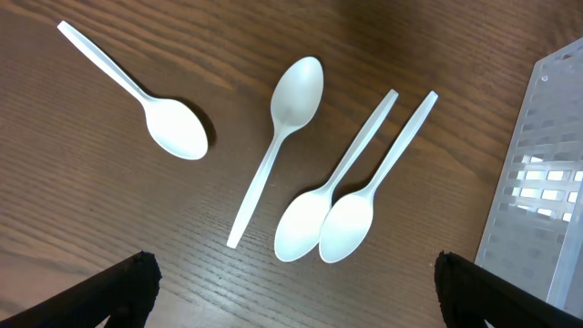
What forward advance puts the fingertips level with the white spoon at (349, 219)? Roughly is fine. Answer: 125 mm
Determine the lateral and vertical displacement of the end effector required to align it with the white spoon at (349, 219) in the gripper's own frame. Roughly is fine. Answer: 46 mm to the right, 73 mm down
